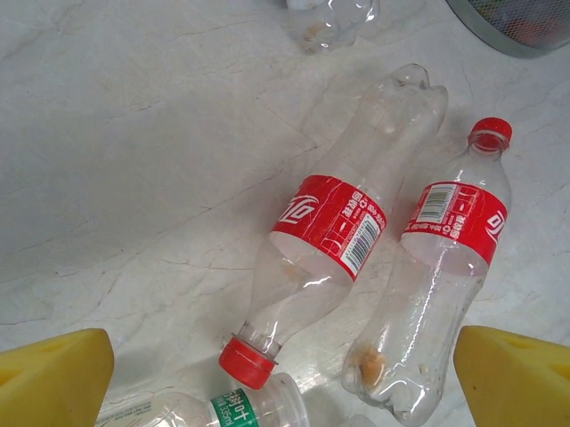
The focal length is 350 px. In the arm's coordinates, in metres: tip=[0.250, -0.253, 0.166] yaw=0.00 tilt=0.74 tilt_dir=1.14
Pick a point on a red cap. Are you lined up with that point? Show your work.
Red cap: at (240, 360)
Going straight down, the gripper lands at: (201, 311)
Gap right in the picture ≈ 0.015 m
Gap up in the picture ≈ -0.023 m
Picture right, in the arm's axes = (cos(yaw), sin(yaw)) = (cos(0.00), sin(0.00)) = (1.000, 0.000)
Picture up, in the arm's axes = (-sin(yaw), cos(yaw)) = (0.000, 1.000)
Move = gap right · picture right + gap up · picture up = 0.015 · (1.000, 0.000) + (-0.023) · (0.000, 1.000) = (0.015, -0.023) m
New position = tip + move = (0.250, -0.253) + (0.015, -0.023) = (0.265, -0.276) m
Distance to move = √(0.015² + (-0.023)²) = 0.027 m
Lined up (within 0.02 m)? 0.027 ≥ 0.02, so no
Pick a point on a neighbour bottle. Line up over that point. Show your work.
Neighbour bottle: at (394, 368)
Going straight down, the gripper lands at: (201, 311)
Gap right in the picture ≈ 0.110 m
Gap up in the picture ≈ -0.034 m
Picture right, in the arm's axes = (cos(yaw), sin(yaw)) = (cos(0.00), sin(0.00)) = (1.000, 0.000)
Picture up, in the arm's axes = (-sin(yaw), cos(yaw)) = (0.000, 1.000)
Move = gap right · picture right + gap up · picture up = 0.110 · (1.000, 0.000) + (-0.034) · (0.000, 1.000) = (0.110, -0.034) m
New position = tip + move = (0.250, -0.253) + (0.110, -0.034) = (0.360, -0.287) m
Distance to move = √(0.110² + (-0.034)²) = 0.115 m
Lined up before the move (within 0.02 m)? 0.115 ≥ 0.02, so no
